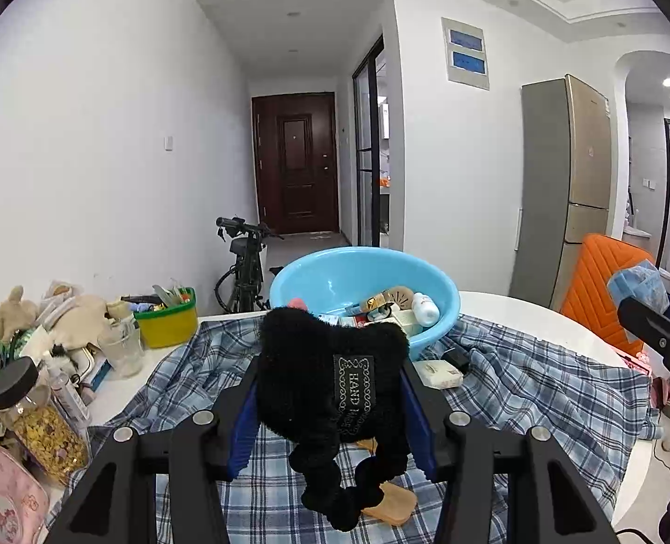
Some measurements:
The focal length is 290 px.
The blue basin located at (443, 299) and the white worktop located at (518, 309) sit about 334 mm from each other.
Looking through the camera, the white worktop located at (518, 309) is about 615 mm away.
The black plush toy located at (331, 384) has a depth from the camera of 94 mm.
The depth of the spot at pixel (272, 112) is 3650 mm.
